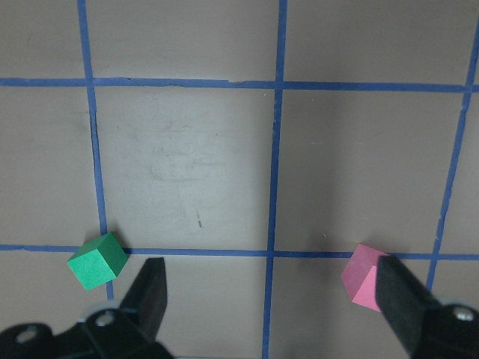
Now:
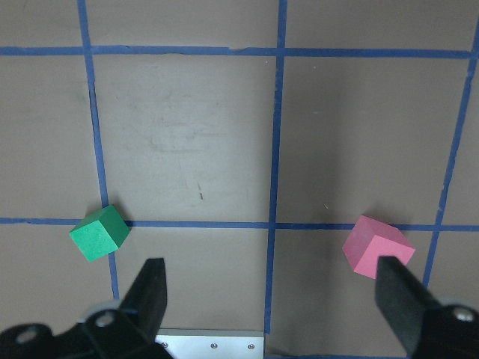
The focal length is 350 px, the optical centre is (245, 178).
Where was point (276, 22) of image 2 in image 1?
[275, 56]
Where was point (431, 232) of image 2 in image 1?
[429, 261]
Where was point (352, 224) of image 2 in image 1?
[351, 253]
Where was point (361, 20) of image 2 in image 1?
[357, 55]
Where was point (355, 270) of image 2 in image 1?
[353, 300]
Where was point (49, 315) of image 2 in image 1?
hidden
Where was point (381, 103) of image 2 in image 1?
[378, 135]
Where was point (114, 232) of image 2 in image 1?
[112, 260]
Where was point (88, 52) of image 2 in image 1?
[90, 84]
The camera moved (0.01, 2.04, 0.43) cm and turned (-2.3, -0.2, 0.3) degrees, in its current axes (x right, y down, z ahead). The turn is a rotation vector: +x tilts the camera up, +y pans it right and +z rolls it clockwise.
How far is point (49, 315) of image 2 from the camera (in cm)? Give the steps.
Same point in image 1: hidden, so can't triangulate
Estimated depth ≈ 56.2 cm
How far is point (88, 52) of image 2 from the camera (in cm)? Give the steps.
Same point in image 1: (90, 84)
Lens distortion: small
Without the rotation = (90, 84) rotated by (2.3, 0.2, -0.3) degrees = (89, 70)
Parallax in y = 70 - 52 = 18 px
Pixels from centre = 70 - 178 = -108 px
Depth = (focal length · move down - pixels from centre · move ahead) / parallax = (350 · 2.04 - (-108) · 0.43) / 18 = (714 - (-46.44)) / 18 = 760.44 / 18 = 42.2 cm
